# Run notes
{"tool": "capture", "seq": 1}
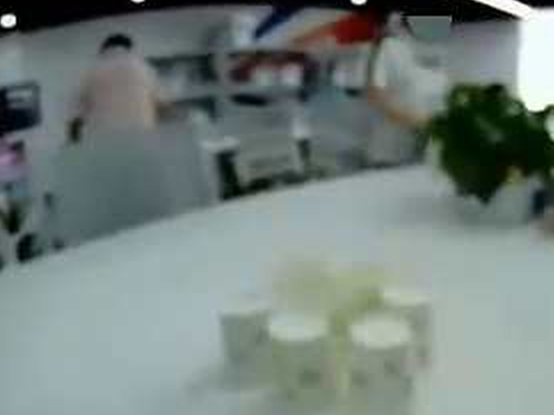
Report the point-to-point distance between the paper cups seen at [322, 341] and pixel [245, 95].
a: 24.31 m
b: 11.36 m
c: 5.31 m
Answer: c: 5.31 m
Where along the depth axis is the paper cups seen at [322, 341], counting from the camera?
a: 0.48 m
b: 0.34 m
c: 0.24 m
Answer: b: 0.34 m
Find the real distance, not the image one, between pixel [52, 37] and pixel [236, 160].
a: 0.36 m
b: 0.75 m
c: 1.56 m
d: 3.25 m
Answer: d: 3.25 m
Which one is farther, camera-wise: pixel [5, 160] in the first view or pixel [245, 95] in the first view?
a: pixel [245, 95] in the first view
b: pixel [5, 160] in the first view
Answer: a: pixel [245, 95] in the first view
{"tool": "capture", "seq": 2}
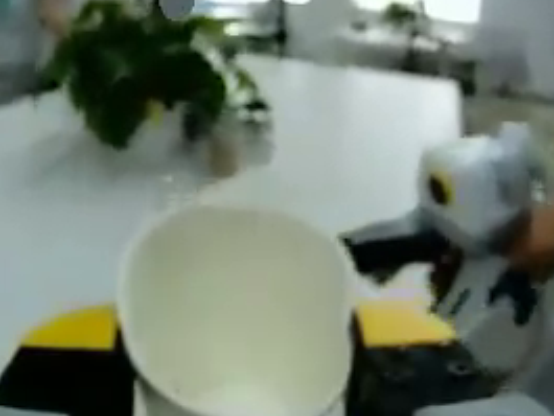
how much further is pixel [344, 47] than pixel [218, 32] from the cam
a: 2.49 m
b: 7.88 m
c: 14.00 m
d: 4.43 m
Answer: a: 2.49 m
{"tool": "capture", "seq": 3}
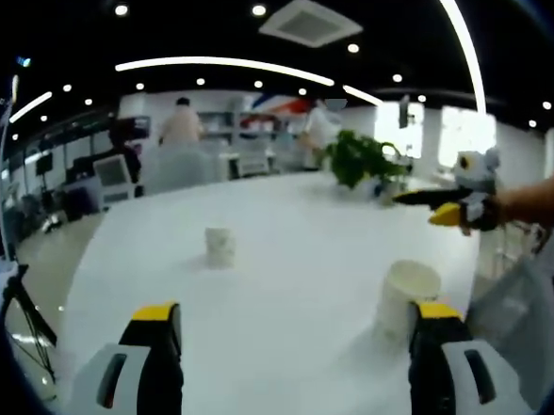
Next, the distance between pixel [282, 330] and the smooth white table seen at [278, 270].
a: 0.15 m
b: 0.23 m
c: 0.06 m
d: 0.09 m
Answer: a: 0.15 m
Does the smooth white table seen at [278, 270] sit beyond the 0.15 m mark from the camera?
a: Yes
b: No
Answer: a: Yes
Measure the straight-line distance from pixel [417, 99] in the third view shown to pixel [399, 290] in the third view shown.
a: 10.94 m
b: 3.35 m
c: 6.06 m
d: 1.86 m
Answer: c: 6.06 m
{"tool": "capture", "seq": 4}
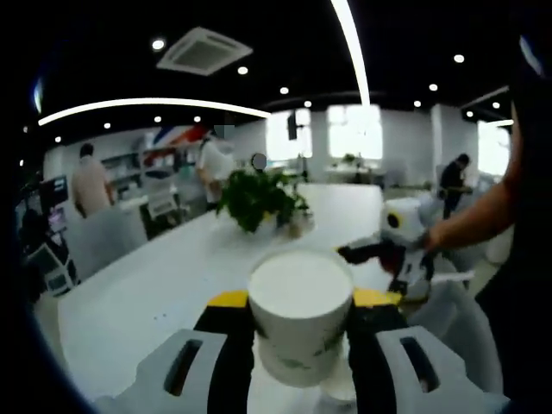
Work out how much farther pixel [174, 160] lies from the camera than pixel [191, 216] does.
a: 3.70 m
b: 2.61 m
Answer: b: 2.61 m
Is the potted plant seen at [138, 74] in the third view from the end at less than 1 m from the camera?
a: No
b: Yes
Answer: b: Yes
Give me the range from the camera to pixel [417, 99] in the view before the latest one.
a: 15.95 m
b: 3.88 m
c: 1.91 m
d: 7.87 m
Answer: b: 3.88 m
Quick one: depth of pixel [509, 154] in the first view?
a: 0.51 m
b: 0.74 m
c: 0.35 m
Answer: b: 0.74 m
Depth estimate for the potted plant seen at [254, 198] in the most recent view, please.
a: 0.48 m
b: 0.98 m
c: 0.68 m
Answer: c: 0.68 m
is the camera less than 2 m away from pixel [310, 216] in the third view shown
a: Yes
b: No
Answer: a: Yes
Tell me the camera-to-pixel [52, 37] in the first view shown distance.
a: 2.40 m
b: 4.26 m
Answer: b: 4.26 m
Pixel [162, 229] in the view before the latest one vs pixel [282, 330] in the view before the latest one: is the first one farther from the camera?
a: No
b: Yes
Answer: b: Yes
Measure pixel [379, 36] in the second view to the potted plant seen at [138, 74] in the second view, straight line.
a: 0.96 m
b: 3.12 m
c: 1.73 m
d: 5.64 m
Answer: b: 3.12 m
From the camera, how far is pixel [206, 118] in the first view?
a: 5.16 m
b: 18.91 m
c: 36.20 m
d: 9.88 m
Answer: a: 5.16 m
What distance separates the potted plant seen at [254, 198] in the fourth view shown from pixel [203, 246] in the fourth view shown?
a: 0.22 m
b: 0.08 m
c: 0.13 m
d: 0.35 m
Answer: d: 0.35 m
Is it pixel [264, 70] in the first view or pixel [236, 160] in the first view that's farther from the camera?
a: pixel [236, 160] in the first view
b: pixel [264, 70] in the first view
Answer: b: pixel [264, 70] in the first view
